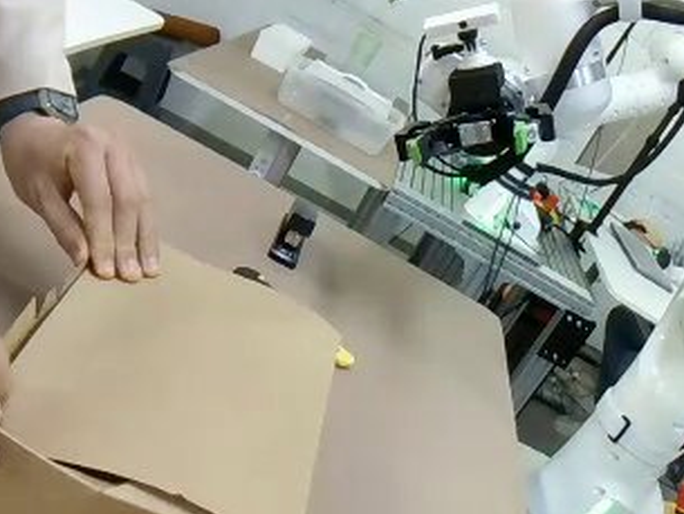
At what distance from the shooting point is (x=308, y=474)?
1.401 ft

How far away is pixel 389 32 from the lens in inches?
130.07

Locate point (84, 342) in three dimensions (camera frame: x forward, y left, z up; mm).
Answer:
(438, 144, -45)

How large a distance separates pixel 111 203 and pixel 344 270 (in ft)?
1.459

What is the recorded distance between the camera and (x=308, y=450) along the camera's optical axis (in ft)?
1.459

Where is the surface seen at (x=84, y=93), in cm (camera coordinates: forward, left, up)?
(316.5, 104.8, 67.5)

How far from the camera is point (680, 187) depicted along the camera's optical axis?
3499 millimetres

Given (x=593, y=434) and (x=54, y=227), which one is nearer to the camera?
(x=54, y=227)

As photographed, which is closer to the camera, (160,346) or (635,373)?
(160,346)

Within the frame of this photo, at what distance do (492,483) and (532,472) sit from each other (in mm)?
311

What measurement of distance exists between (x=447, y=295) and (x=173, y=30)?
7.799ft

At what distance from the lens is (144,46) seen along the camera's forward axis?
308.1cm

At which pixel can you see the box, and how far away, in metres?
(162,396), 0.427 metres

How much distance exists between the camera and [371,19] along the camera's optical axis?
3.293 metres

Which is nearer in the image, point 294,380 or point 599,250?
point 294,380

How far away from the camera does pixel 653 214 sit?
3549 mm

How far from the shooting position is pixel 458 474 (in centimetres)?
67.8

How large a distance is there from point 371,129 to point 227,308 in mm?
1585
